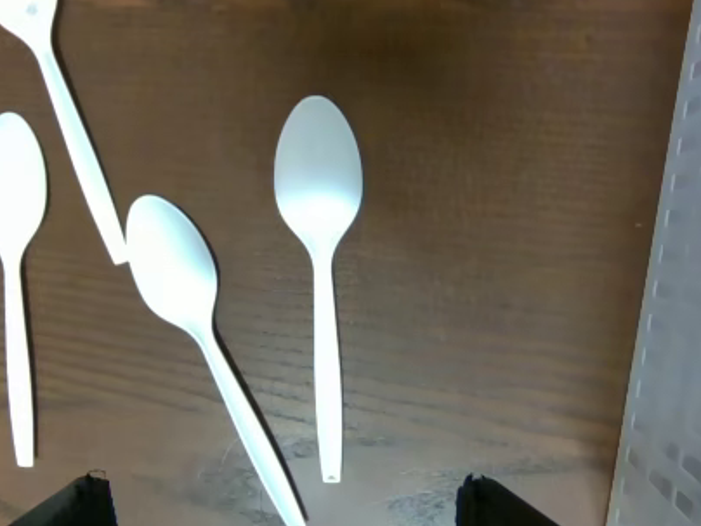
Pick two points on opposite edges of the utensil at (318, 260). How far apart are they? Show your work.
Real size ~ 15.2 cm
Opposite edges: (318, 96), (318, 441)
Size in the image = 441 - 96 = 345 px
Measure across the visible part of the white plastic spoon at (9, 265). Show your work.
Real size ~ 14.3 cm
Opposite edges: (9, 113), (9, 412)
Size in the image = 412 - 113 = 299 px
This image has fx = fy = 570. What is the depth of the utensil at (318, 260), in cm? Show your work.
Distance from the camera = focal length * real size / size in the image = 570 * 15.2 / 345 = 25.1 cm
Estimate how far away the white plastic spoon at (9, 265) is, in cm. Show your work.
Distance from the camera = focal length * real size / size in the image = 570 * 14.3 / 299 = 27.3 cm
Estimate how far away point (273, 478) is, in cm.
26.1
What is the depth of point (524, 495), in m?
0.247
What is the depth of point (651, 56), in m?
0.219
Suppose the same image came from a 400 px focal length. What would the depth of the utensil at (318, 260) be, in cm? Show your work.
Distance from the camera = focal length * real size / size in the image = 400 * 15.2 / 345 = 17.6 cm
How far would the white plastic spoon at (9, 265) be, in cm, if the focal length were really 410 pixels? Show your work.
Distance from the camera = focal length * real size / size in the image = 410 * 14.3 / 299 = 19.6 cm
